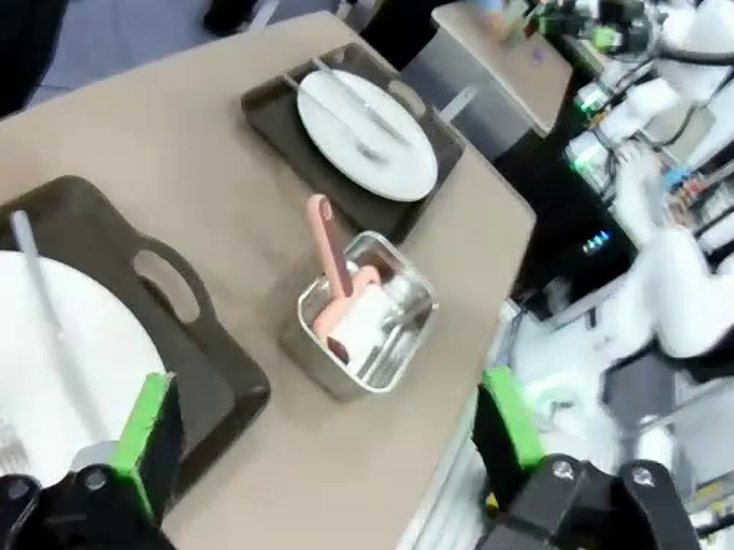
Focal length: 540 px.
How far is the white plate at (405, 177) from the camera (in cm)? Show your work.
Physical span ≈ 25.7 cm
Edges: (308, 75), (427, 195)
Span in the image = √((427 − 308)² + (195 − 75)²) = 169 px
Distance = focal length × physical span / span in the image = 540 × 25.7 / 169 = 82.1 cm
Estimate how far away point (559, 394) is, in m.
0.90
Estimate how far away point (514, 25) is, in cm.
209.8
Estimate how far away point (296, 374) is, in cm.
52.3
